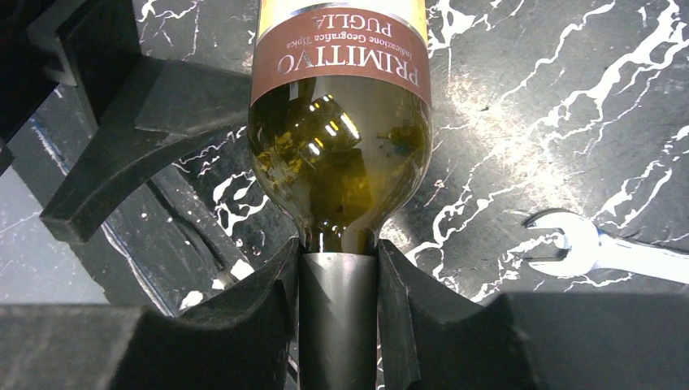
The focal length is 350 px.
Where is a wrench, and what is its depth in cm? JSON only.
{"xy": [599, 249], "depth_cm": 22.0}
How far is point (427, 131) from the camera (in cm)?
12.9
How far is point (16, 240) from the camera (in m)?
0.378
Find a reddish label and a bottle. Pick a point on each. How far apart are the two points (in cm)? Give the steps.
Reddish label: at (333, 41), depth ≈ 11.4 cm
Bottle: at (340, 141), depth ≈ 11.2 cm
Difference in the image plane ≈ 3.3 cm
Depth difference = 11.4 - 11.2 = 0.2 cm
Straight-line distance = √(difference in the image plane² + depth difference²) = √(3.3² + 0.2²) = 3.3 cm
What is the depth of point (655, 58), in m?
0.206
